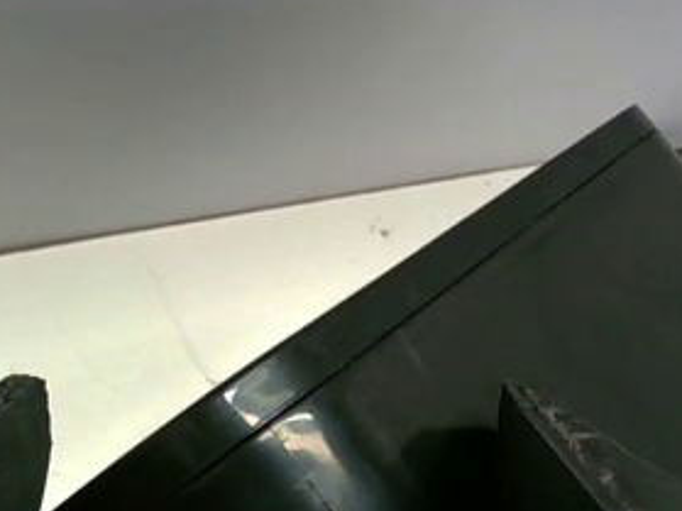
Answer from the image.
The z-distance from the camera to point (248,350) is 0.367 m.
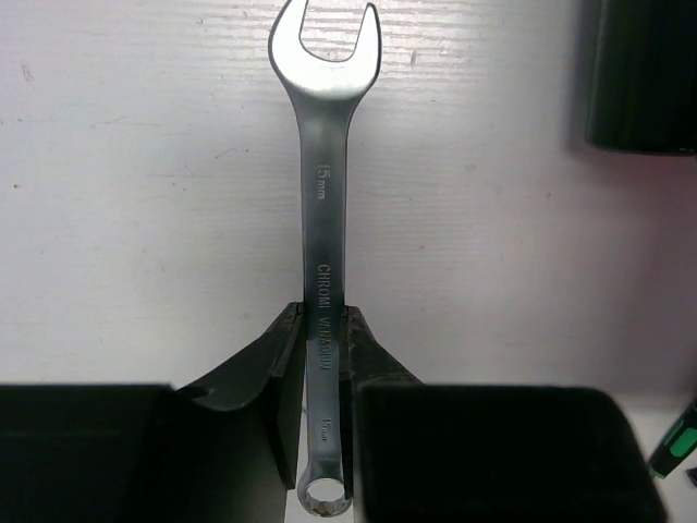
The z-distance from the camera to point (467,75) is 0.182 m.
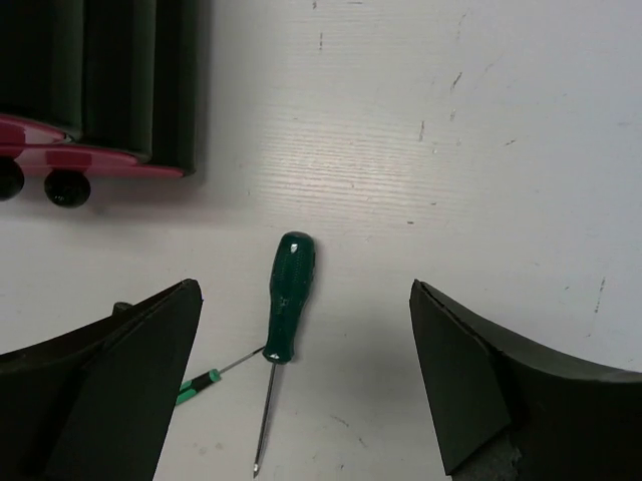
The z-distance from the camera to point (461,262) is 0.288 m.
